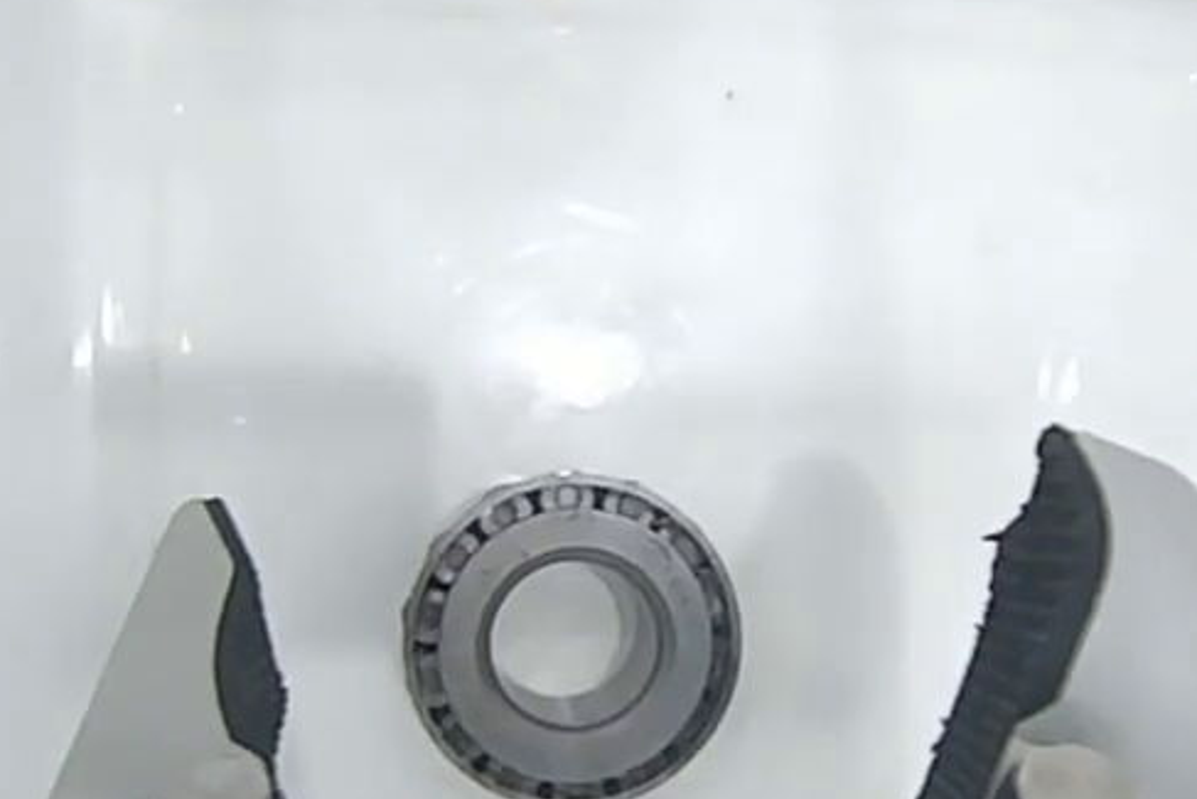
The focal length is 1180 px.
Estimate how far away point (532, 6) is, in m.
0.141
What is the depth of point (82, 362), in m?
0.137
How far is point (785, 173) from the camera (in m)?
0.146
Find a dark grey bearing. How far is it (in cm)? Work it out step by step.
Position in the image: (623, 719)
Edges: (404, 640), (738, 640)
Span in pixels = 738 - 404 = 334 px
Actual span ≈ 3.8 cm
Depth = focal length * actual span / span in pixels = 1180 * 3.8 / 334 = 13.4 cm
